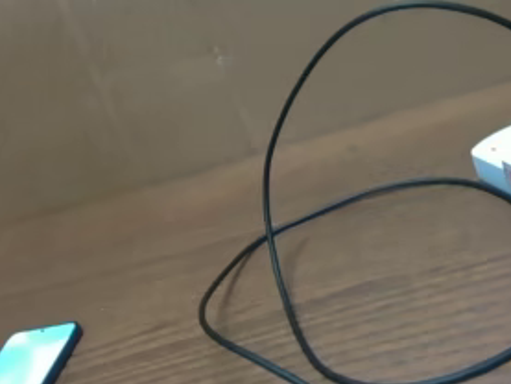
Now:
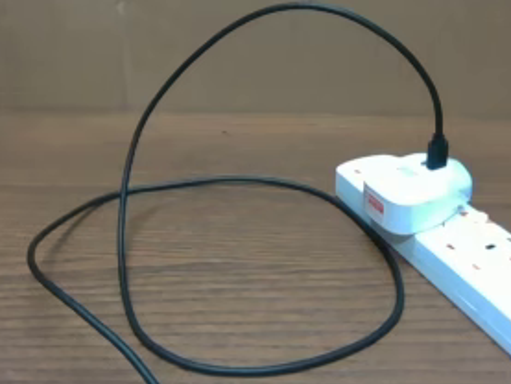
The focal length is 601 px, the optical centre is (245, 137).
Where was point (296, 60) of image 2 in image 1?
[399, 54]
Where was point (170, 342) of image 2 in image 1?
[352, 369]
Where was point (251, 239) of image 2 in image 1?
[404, 247]
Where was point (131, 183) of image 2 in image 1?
[275, 222]
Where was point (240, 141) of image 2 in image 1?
[369, 150]
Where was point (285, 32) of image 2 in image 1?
[380, 32]
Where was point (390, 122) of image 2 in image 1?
out of view
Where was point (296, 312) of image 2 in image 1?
[468, 311]
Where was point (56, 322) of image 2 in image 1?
[242, 373]
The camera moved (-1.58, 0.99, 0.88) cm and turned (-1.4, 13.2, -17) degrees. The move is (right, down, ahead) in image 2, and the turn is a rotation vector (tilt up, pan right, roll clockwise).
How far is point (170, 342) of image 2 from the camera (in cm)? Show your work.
Match in image 1: (352, 369)
Lens distortion: small
With the camera's turn undone = (352, 369) rotated by (1.4, -13.2, 17) degrees = (145, 353)
Parallax in x = 145 - 170 = -25 px
Pixels from centre = 145 - 245 = -100 px
Depth = (focal length × move right - pixels from centre × move ahead) / parallax = (601 × (-1.58) - (-100) × 0.88) / (-25) = (-949.58 - (-88)) / (-25) = -861.58 / (-25) = 34.5 cm
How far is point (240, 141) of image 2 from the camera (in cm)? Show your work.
Match in image 1: (369, 150)
Lens distortion: small
With the camera's turn undone = (369, 150) rotated by (1.4, -13.2, 17) degrees = (224, 150)
Parallax in x = 224 - 240 = -16 px
Pixels from centre = 224 - 245 = -21 px
Depth = (focal length × move right - pixels from centre × move ahead) / parallax = (601 × (-1.58) - (-21) × 0.88) / (-16) = (-949.58 - (-18.48)) / (-16) = -931.1 / (-16) = 58.2 cm
